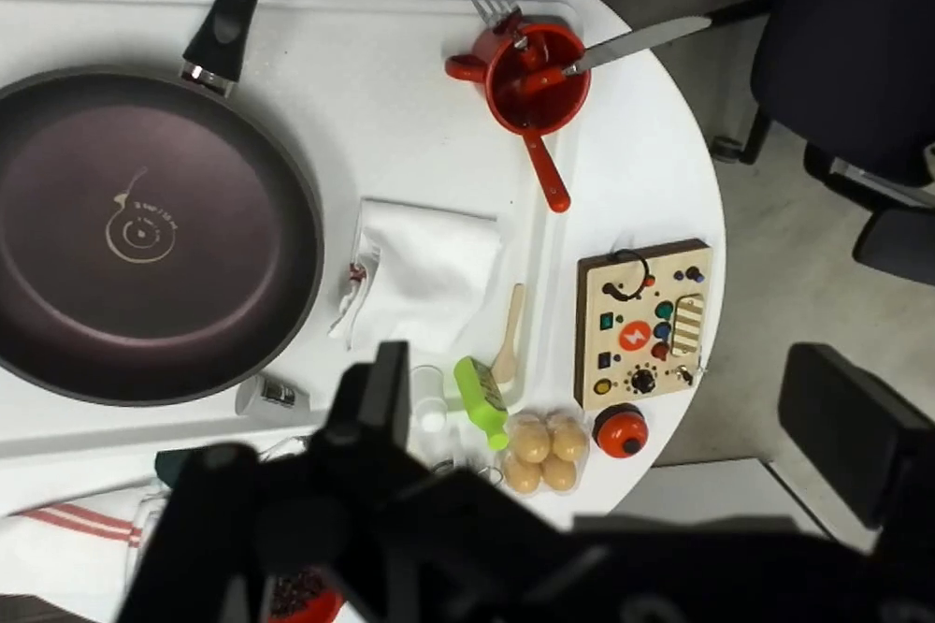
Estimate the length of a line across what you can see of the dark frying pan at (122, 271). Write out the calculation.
Physical span ≈ 30.4 cm
Edge pixels: (73, 69), (253, 372)
Span in pixels = √((253 - 73)² + (372 - 69)²) = 352 px
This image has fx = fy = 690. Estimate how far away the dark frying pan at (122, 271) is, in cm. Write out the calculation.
Distance = focal length · physical span / span in pixels = 690 · 30.4 / 352 = 59.6 cm
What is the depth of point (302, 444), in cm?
76.3
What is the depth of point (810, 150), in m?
1.189
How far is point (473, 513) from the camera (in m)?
0.091
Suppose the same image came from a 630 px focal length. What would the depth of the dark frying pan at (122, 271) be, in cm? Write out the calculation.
Distance = focal length · physical span / span in pixels = 630 · 30.4 / 352 = 54.4 cm
